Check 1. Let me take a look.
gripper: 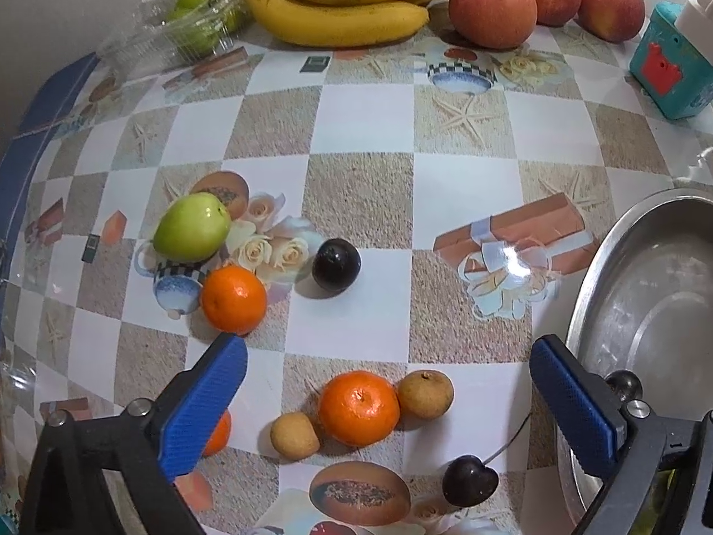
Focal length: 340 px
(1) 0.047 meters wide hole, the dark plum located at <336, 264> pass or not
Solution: yep
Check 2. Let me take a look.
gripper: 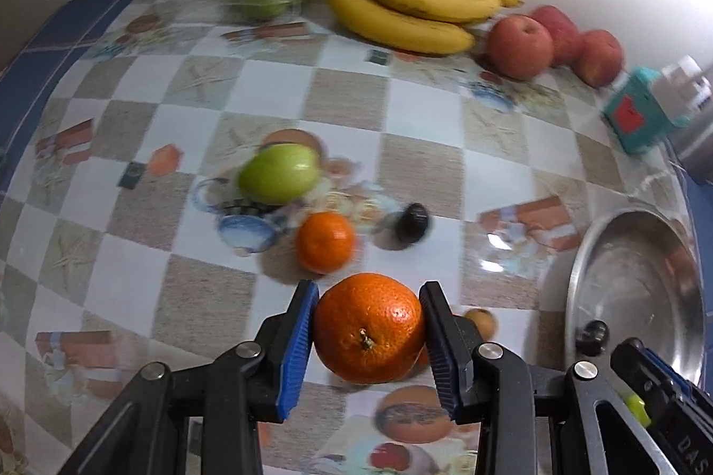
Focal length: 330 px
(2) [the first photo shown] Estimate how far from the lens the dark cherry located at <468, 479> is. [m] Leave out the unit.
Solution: 0.127
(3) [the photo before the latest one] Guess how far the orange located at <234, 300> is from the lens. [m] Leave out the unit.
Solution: 0.157
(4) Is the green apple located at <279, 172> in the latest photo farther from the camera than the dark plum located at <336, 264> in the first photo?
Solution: yep
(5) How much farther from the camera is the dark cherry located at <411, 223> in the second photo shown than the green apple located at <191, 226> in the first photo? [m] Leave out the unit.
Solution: 0.033
